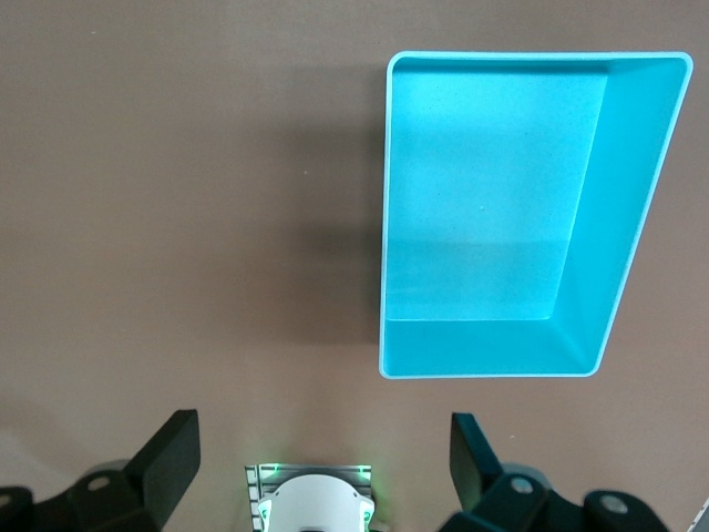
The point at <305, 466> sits 668 millimetres from the camera.
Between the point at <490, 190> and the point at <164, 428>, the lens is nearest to the point at <164, 428>.
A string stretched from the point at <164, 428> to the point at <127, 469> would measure 19 millimetres.
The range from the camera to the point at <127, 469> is 115 millimetres.
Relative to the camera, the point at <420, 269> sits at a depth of 521 millimetres.
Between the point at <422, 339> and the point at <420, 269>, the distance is 85 millimetres.
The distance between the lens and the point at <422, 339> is 522 millimetres.
